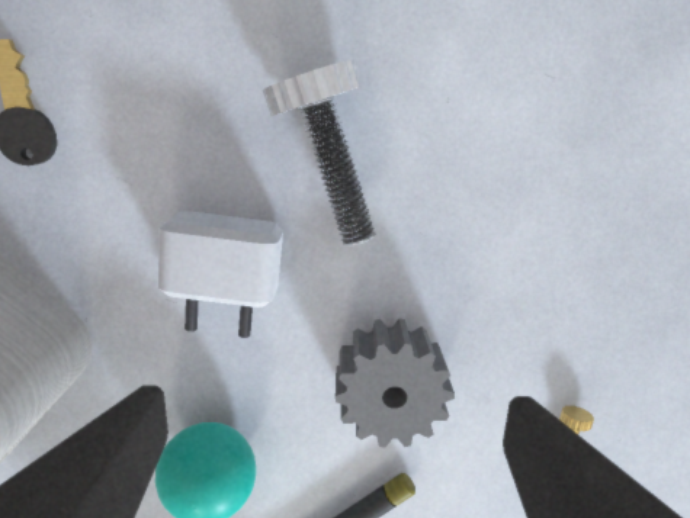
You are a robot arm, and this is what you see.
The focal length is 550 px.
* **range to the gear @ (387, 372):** 18.6 cm
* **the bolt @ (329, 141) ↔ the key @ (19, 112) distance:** 10.3 cm
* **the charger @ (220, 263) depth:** 17.4 cm
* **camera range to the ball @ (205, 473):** 18.6 cm
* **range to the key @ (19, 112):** 18.1 cm
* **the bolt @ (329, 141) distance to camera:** 16.7 cm
